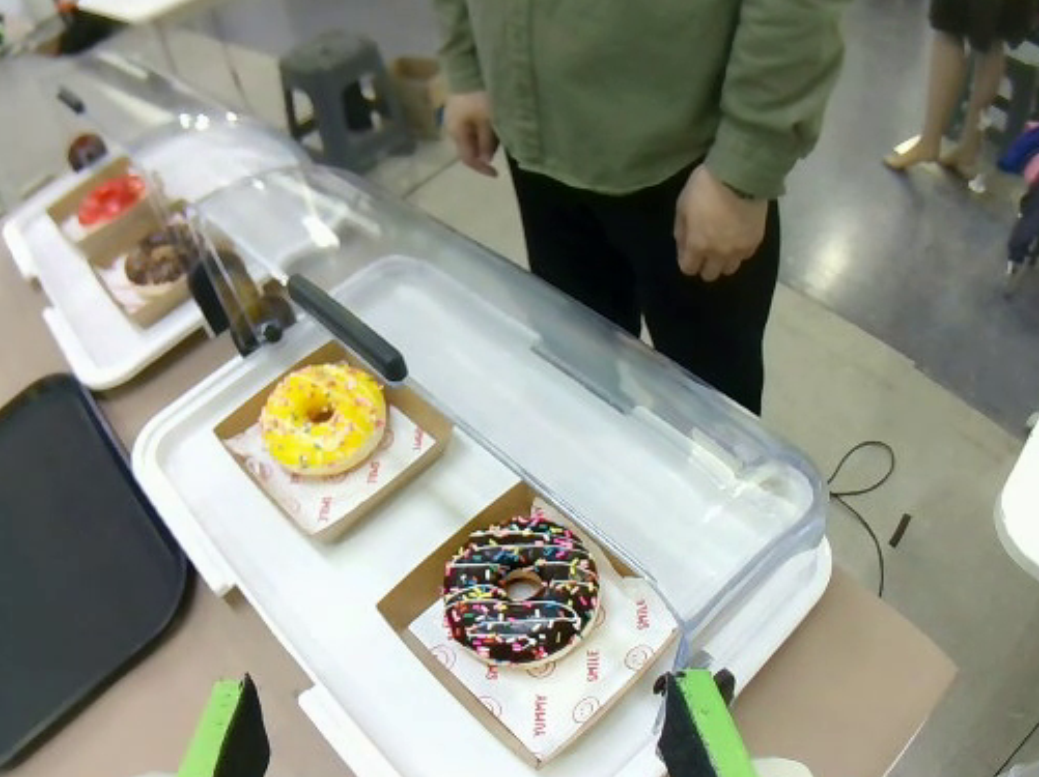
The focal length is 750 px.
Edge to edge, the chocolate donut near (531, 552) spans 8.8 centimeters.
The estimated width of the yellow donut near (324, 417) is 9.3 centimeters.
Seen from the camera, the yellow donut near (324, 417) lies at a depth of 53.3 centimeters.
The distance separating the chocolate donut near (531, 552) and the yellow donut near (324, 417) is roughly 19.7 centimeters.
